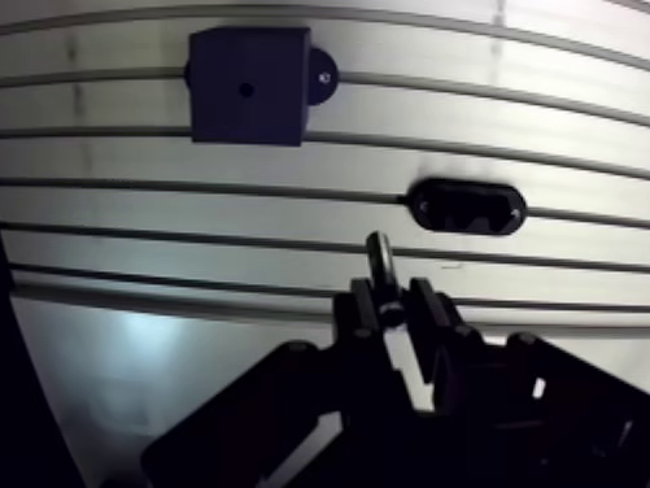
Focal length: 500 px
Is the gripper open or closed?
The gripper is nearly closed, with its jaws around a small dark cylindrical object.
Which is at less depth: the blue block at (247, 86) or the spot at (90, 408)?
the blue block at (247, 86)
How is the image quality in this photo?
Slightly blurry, with the gripper in dark shadow
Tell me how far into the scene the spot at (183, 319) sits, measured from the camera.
about 19in
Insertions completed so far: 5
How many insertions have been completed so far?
5 insertions
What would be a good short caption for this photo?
Robot gripper facing a slatted panel
